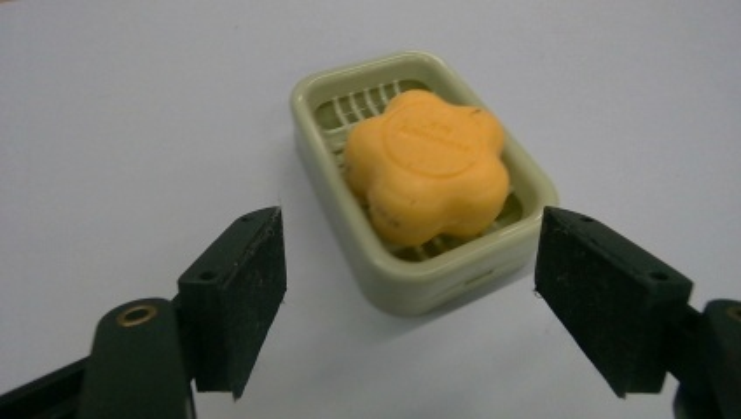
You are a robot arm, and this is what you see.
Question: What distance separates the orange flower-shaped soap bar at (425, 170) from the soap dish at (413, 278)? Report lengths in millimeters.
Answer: approx. 39 mm

